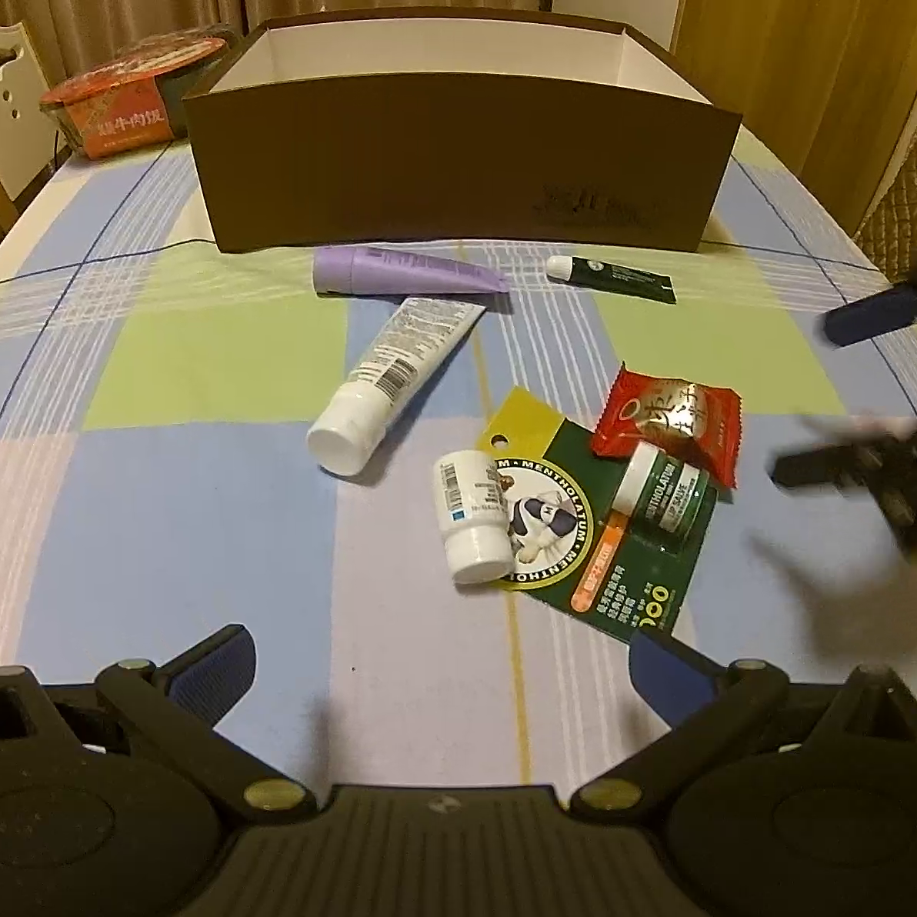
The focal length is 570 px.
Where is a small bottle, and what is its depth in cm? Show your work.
Pixel: (470, 505)
Endpoints: (458, 452), (487, 581)
Size in the image = √((487 - 458)² + (581 - 452)²) = 132 px
Real size ≈ 5.1 cm
Depth = focal length · real size / size in the image = 570 · 5.1 / 132 = 22.0 cm
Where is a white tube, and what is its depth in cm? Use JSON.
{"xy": [423, 331], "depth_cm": 28.3}
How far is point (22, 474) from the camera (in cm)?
24.6
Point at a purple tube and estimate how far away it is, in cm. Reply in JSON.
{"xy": [341, 268], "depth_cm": 30.0}
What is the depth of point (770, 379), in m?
0.293
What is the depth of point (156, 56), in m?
0.399
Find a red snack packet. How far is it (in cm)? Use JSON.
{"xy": [692, 421], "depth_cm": 23.6}
